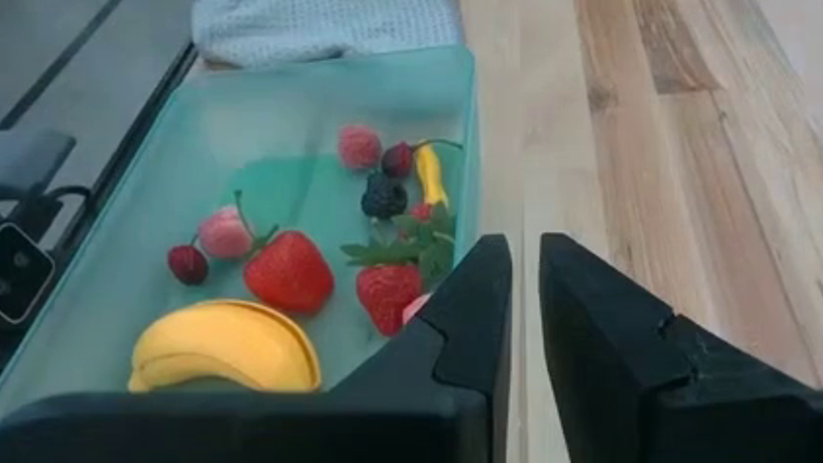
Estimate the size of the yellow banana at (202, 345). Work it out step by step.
Physical size: about 8.3 cm
Edge pixels: (135, 345), (311, 345)
Apparent size = 311 - 135 = 176 px
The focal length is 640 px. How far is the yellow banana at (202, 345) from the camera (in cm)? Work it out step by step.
Distance from the camera = focal length * physical size / apparent size = 640 * 8.3 / 176 = 30.2 cm
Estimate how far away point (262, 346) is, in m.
0.29
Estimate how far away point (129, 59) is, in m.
2.28
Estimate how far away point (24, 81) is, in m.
2.29
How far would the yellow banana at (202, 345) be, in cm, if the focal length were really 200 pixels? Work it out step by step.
Distance from the camera = focal length * physical size / apparent size = 200 * 8.3 / 176 = 9.4 cm
